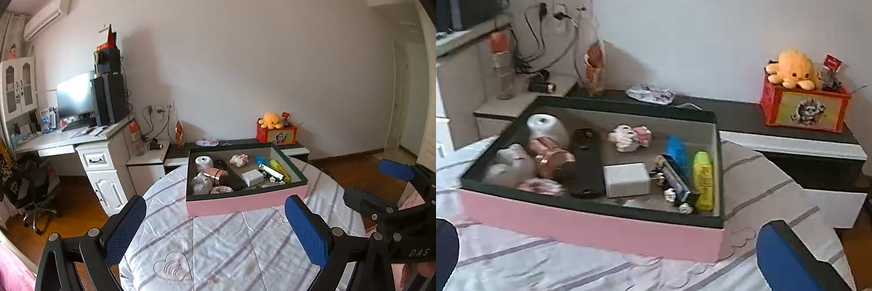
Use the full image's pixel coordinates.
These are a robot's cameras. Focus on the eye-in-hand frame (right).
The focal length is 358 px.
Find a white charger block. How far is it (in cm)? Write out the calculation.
Pixel: (624, 179)
Edges: (605, 182), (650, 178)
Size in pixels = √((650 − 605)² + (182 − 178)²) = 45 px
True size ≈ 5.2 cm
Distance from the camera = focal length × true size / size in pixels = 358 × 5.2 / 45 = 41.4 cm
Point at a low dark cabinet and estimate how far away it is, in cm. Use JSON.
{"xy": [730, 116], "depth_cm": 125.4}
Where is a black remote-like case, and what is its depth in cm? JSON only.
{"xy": [585, 168], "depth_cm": 43.6}
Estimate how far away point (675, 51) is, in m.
1.359
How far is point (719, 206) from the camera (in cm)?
31.7
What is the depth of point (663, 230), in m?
0.309
